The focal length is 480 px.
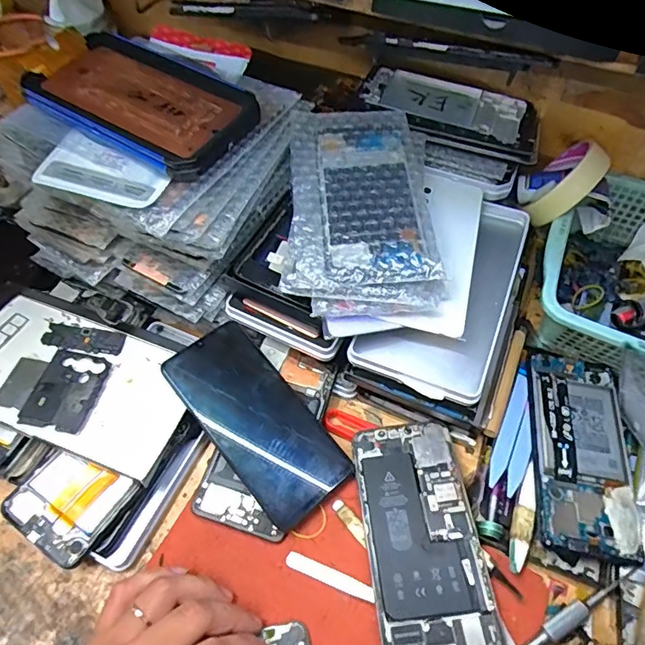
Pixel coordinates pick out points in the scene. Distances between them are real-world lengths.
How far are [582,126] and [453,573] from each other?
1.275 ft

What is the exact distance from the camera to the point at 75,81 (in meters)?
0.357

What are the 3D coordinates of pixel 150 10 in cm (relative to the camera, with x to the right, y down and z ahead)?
(-16.6, -30.1, 46.1)

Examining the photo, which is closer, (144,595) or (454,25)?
(144,595)

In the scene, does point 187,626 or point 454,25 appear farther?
point 454,25

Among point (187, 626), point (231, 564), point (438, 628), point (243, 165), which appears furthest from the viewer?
point (243, 165)

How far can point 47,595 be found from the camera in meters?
0.325

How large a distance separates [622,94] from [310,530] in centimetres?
43.0

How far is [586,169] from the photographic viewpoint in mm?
395

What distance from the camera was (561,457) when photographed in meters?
0.357

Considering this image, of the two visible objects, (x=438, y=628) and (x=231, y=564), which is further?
(x=231, y=564)

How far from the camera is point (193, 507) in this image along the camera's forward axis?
348 mm

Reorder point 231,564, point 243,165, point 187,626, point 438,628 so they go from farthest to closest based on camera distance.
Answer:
point 243,165
point 231,564
point 438,628
point 187,626

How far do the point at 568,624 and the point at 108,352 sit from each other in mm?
389

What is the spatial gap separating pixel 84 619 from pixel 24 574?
5.4cm

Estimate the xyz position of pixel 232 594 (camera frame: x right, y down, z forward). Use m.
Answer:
(-0.060, 0.183, 0.320)

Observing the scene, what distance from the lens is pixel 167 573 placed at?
0.301 m

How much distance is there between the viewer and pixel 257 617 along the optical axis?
12.33 inches

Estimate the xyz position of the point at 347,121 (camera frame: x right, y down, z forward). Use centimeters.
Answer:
(2.1, -16.5, 39.1)

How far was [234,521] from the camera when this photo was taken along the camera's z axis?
1.131 feet

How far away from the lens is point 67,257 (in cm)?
41.8

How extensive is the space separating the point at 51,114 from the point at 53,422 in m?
0.230

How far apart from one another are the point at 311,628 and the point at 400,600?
0.062m
